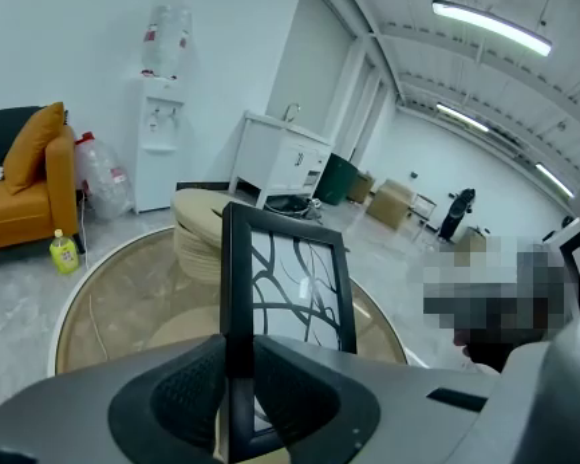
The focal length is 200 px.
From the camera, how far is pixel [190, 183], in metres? 1.643
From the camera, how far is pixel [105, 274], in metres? 0.250
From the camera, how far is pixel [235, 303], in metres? 0.100
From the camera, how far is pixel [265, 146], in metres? 1.690
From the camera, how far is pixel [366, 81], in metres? 3.492
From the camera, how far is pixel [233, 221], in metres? 0.113
